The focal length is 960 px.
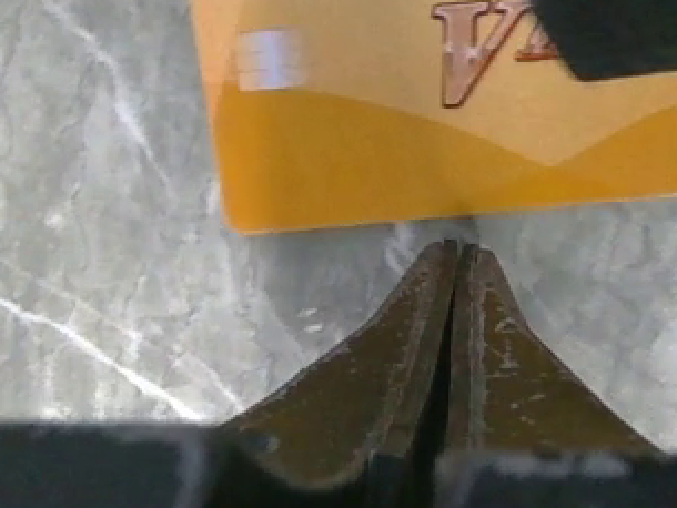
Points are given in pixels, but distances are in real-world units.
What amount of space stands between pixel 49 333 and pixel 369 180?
6.1 cm

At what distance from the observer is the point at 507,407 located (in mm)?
84

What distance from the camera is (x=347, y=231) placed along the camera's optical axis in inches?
6.09

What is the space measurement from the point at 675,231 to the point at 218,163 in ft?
0.24

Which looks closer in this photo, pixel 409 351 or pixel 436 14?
pixel 409 351

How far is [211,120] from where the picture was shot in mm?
152

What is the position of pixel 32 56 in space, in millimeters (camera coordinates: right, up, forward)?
(-46, 30, 152)

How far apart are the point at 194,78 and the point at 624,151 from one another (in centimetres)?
6.6

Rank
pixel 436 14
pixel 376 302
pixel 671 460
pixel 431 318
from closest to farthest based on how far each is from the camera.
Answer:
1. pixel 671 460
2. pixel 431 318
3. pixel 436 14
4. pixel 376 302

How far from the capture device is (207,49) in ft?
0.47

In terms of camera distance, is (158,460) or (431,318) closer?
(158,460)

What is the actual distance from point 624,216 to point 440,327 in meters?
0.05

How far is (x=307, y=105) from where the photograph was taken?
0.465ft

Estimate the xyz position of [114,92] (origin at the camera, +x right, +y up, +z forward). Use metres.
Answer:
(-0.034, 0.025, 0.152)

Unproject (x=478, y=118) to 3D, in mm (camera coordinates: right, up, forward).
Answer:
(21, 20, 139)

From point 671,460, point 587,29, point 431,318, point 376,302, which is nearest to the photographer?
point 671,460

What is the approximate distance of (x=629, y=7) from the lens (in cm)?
8.2

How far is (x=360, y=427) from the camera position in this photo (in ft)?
0.27

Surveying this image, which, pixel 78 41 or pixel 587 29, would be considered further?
pixel 78 41

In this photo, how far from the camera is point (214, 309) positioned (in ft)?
0.53

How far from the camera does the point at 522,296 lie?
15.4 centimetres

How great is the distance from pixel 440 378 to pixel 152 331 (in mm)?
77
